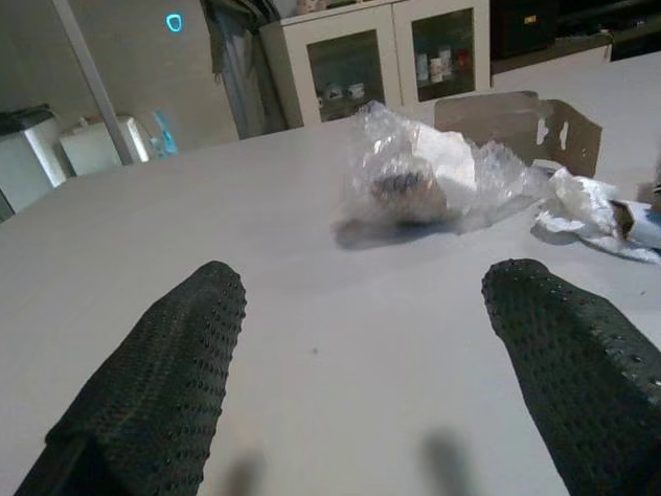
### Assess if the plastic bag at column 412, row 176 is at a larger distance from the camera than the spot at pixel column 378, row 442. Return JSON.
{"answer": true}

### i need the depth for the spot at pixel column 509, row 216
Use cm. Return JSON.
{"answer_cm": 28.7}

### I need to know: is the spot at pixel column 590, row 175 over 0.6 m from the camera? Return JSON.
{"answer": false}

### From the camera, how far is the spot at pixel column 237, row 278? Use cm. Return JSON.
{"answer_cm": 9.9}

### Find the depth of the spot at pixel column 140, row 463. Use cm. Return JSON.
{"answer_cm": 5.8}

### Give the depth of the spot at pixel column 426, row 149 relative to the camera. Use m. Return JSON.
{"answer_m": 0.262}

